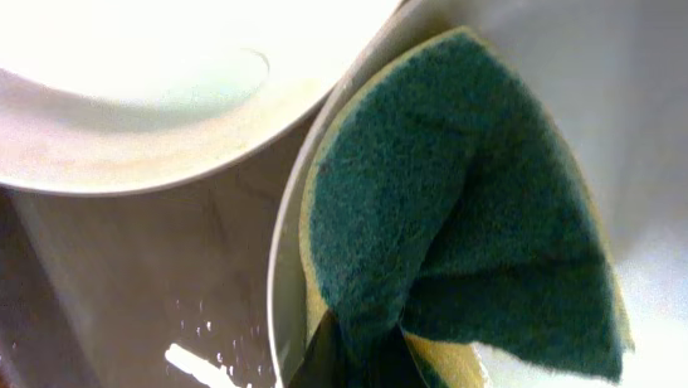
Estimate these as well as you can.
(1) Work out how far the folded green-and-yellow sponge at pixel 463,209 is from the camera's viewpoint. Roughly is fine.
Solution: ~10cm
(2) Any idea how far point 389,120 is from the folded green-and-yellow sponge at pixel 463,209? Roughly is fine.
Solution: ~3cm
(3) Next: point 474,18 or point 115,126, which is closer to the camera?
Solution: point 474,18
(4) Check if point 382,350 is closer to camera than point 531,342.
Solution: yes
